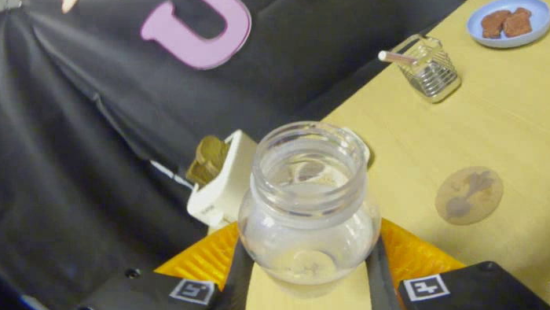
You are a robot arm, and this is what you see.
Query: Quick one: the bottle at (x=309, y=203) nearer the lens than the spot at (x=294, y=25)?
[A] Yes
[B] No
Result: A
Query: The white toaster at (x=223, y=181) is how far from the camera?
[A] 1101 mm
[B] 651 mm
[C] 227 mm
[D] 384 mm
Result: D
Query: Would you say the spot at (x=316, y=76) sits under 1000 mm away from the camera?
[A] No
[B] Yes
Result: B
